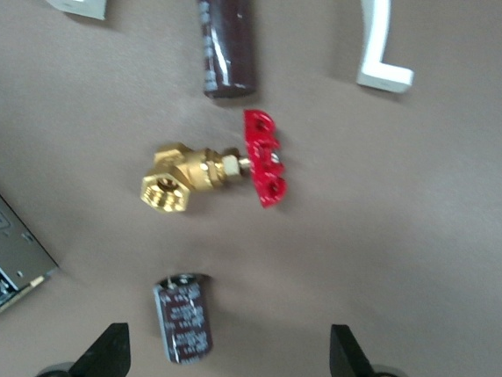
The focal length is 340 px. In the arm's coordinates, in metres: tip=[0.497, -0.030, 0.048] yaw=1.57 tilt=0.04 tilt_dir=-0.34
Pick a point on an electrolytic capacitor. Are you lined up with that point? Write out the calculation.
Electrolytic capacitor: at (183, 317)
Spot straight below the gripper: (236, 298)
Gap right in the picture ≈ -0.029 m
Gap up in the picture ≈ -0.001 m
Picture right, in the arm's axes = (cos(yaw), sin(yaw)) = (cos(1.57), sin(1.57)) = (0.001, 1.000)
Picture up, in the arm's axes = (-sin(yaw), cos(yaw)) = (-1.000, 0.001)
Move = gap right × picture right + gap up × picture up = -0.029 × (0.001, 1.000) + (-0.001) × (-1.000, 0.001) = (0.001, -0.029) m
Target = tip + move = (0.497, -0.030) + (0.001, -0.029) = (0.498, -0.059) m
Distance to move = √(0.001² + (-0.029)²) = 0.029 m
Lined up (within 0.02 m)? 0.029 ≥ 0.02, so no
